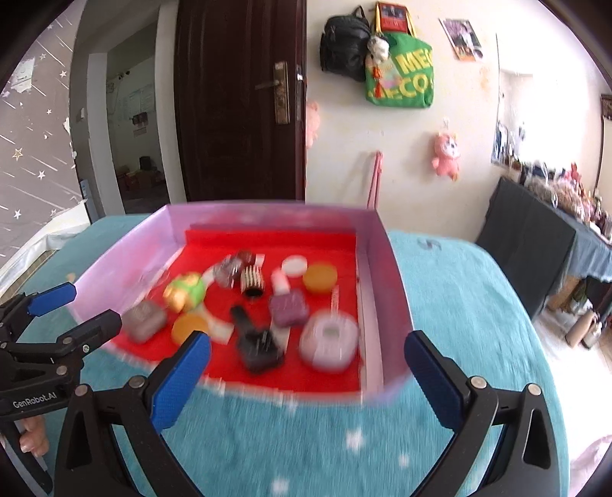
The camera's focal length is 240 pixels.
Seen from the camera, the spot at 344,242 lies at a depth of 12in.
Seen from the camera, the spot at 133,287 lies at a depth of 10in.
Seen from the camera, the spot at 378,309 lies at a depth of 9in.
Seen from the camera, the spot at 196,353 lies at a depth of 4in.
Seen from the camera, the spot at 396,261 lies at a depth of 7in.
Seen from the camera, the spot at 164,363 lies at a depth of 3in.
